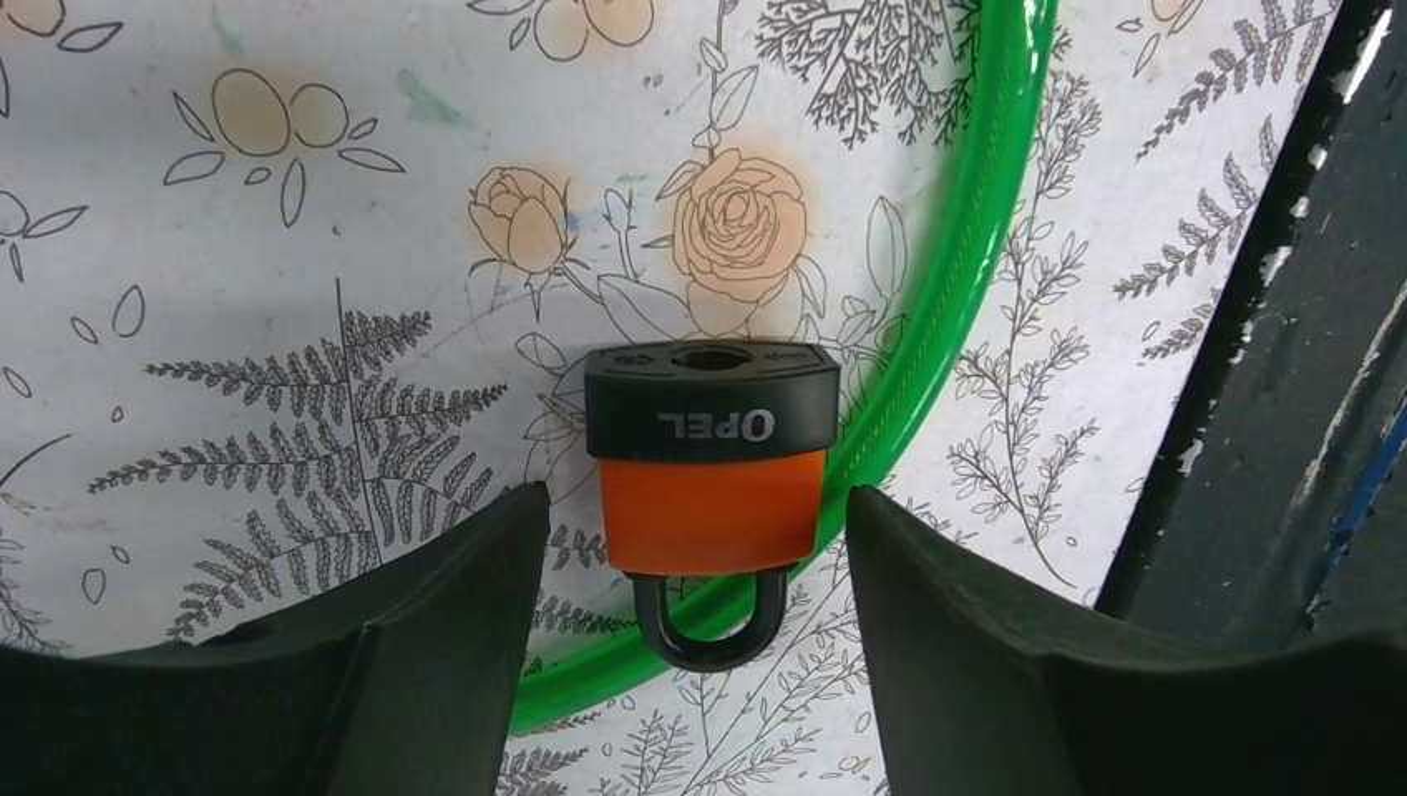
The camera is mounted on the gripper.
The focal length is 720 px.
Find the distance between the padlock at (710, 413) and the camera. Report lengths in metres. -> 0.12 metres.
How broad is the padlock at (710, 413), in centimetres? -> 4 centimetres.
